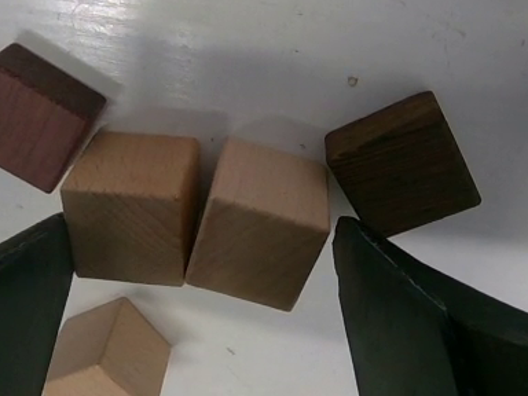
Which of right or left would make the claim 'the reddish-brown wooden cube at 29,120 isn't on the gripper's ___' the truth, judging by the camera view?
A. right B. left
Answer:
A
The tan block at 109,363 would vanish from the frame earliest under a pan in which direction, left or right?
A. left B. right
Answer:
B
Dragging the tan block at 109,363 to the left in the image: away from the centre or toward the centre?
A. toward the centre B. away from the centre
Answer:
B
